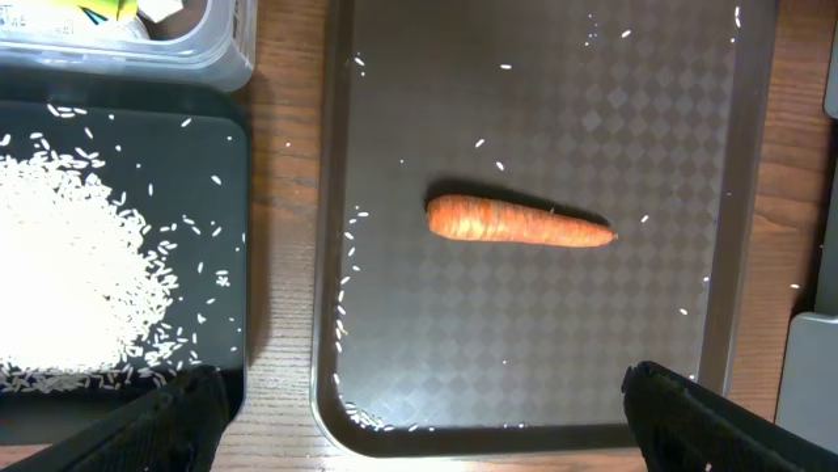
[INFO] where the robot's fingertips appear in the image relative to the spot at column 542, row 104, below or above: below
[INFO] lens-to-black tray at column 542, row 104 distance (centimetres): 28.2
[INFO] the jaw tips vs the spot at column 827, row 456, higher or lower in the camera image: higher
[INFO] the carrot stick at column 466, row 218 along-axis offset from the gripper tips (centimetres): 17.2
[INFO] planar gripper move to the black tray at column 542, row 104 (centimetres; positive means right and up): (8.0, 2.7)
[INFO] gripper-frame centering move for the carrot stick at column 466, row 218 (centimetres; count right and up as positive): (2.8, -3.4)
